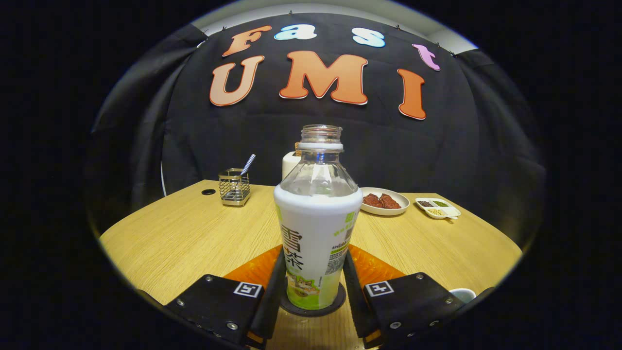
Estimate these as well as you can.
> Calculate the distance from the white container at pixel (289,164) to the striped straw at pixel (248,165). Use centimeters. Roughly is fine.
21 cm.
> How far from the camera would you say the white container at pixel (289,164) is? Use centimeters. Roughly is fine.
29 cm.
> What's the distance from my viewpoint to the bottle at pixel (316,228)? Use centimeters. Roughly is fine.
8 cm.
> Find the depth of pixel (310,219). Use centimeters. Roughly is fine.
8 cm.
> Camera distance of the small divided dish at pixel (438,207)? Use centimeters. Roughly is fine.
39 cm.
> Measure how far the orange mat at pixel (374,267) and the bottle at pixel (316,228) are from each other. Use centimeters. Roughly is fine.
6 cm.
